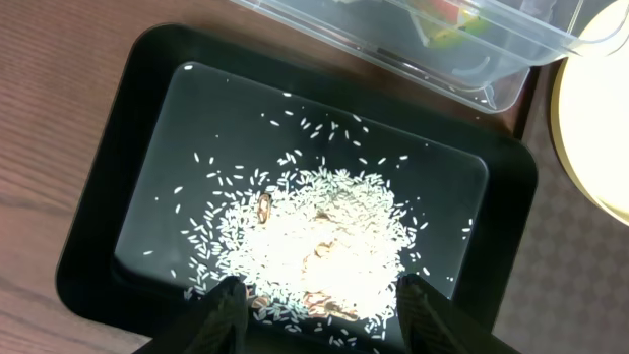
please estimate depth for the point at column 420, row 44
I need it in metres. A rough figure will do.
Answer: 0.22 m
Please compute the straight-line distance between the point at column 56, row 259 and the point at column 280, row 22. I need it in metres. A rough figure will do.
Answer: 0.24 m
For this photo, is the point at column 571, row 16 or the point at column 457, row 161 closer to the camera?
Answer: the point at column 571, row 16
So how far away from us is the point at column 151, row 39 in this picture in metres? A rough figure will do.
Answer: 0.20 m
Work out how far the point at column 600, row 115 is from the point at column 151, row 39. I need it in metres. A rough figure will do.
Answer: 0.33 m
depth from camera for the point at column 600, row 115
I need it in metres. A rough figure will do.
Answer: 0.25 m
